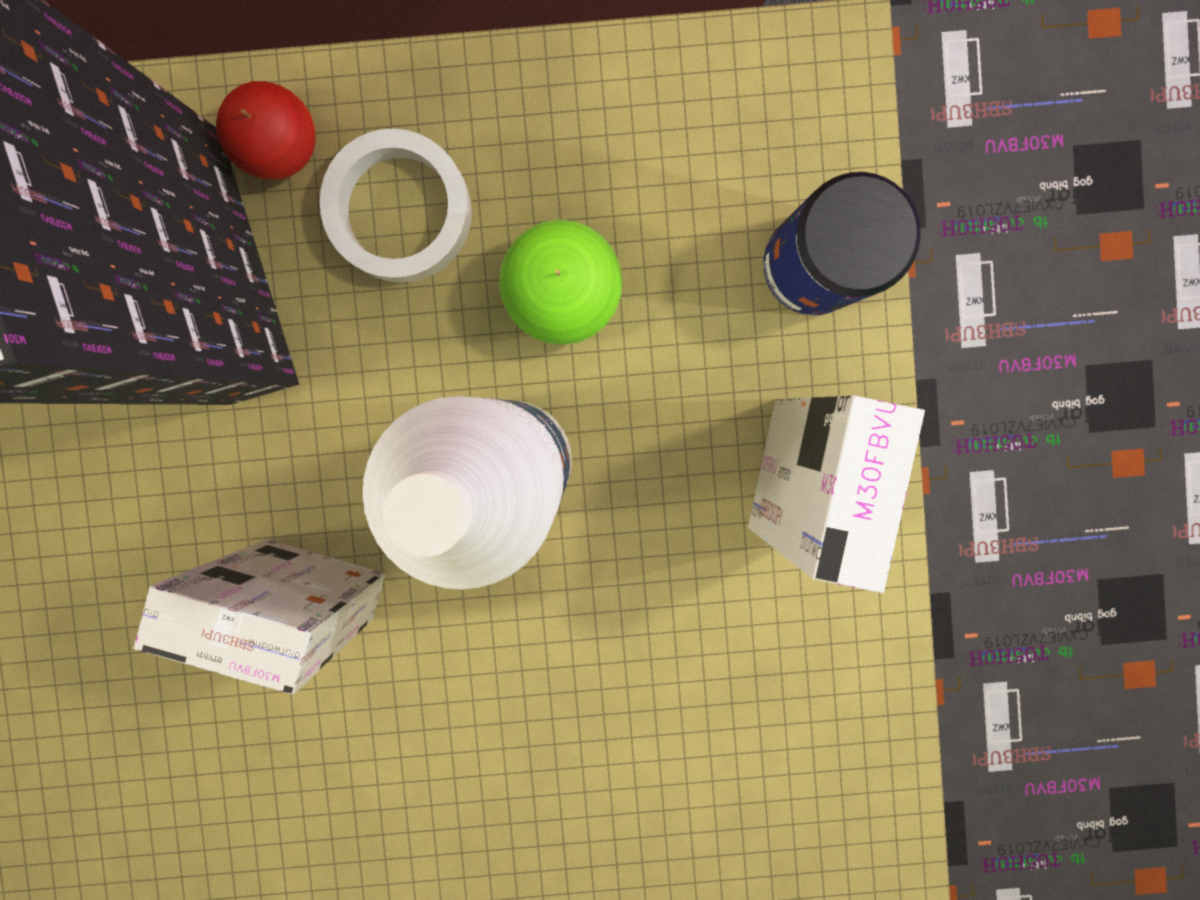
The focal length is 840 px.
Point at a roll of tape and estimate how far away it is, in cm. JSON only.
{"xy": [346, 180], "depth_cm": 58.5}
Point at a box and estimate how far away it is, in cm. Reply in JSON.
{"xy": [260, 614], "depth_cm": 45.9}
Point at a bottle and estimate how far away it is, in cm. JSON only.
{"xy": [466, 488], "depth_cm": 31.9}
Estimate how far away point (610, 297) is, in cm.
54.9
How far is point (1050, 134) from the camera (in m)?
1.320
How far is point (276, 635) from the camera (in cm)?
45.5
